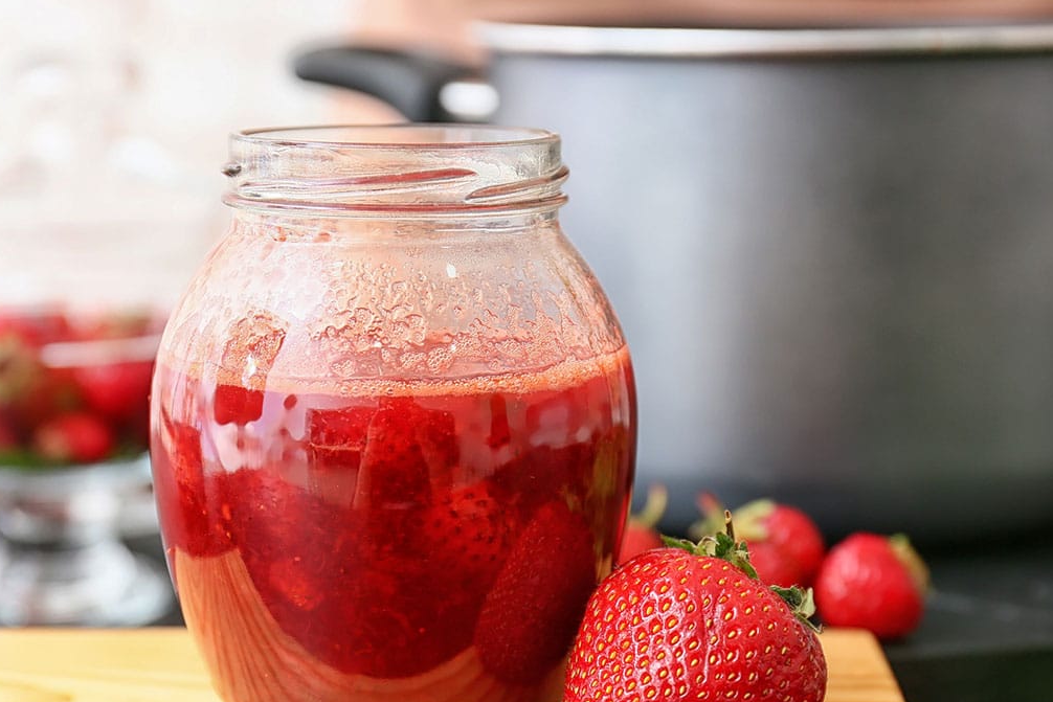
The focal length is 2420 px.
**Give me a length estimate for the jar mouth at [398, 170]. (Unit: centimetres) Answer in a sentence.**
The object referred to as the jar mouth at [398, 170] is roughly 6.2 cm long.

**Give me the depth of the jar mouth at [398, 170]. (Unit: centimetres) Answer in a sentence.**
The depth of the jar mouth at [398, 170] is 43.3 cm.

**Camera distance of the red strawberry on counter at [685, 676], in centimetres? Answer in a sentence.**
The red strawberry on counter at [685, 676] is at a depth of 42.0 cm.

